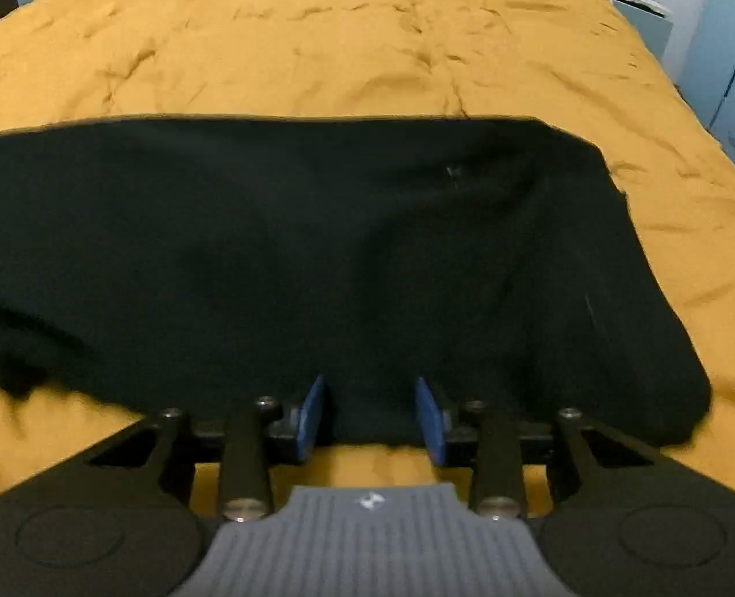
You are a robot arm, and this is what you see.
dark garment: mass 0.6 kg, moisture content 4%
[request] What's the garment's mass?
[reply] 0.6 kg
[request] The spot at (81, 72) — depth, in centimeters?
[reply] Approx. 39 centimetres.
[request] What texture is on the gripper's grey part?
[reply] Parallel raised ridges
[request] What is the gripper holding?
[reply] The gripper isn't holding anything; its jaws are open at the near edge of the dark cloth.
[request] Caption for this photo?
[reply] Gripper approaching dark fabric on a bed
